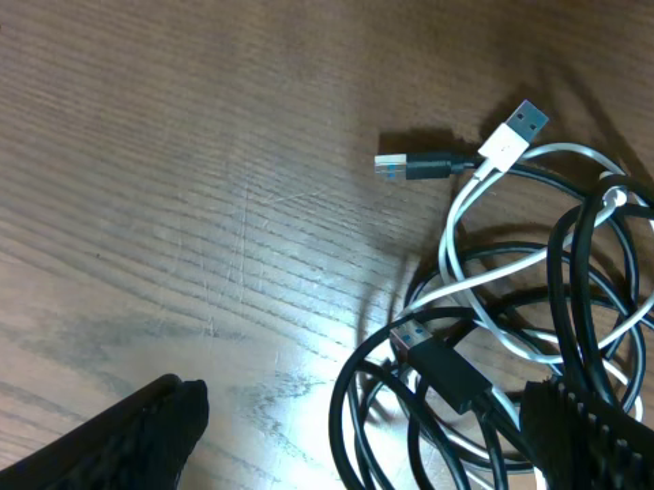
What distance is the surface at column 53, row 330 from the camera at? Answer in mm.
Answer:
The surface at column 53, row 330 appears at a camera distance of 228 millimetres.
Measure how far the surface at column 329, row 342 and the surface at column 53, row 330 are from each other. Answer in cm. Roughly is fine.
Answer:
The distance from the surface at column 329, row 342 to the surface at column 53, row 330 is 14 centimetres.
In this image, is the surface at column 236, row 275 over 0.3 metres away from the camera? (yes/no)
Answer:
no
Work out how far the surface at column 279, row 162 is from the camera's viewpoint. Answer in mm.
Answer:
From the viewpoint of this photo, the surface at column 279, row 162 is 189 millimetres away.
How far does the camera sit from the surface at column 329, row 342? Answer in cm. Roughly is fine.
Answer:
The surface at column 329, row 342 is at a depth of 21 centimetres.
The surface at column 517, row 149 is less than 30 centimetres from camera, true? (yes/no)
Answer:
yes
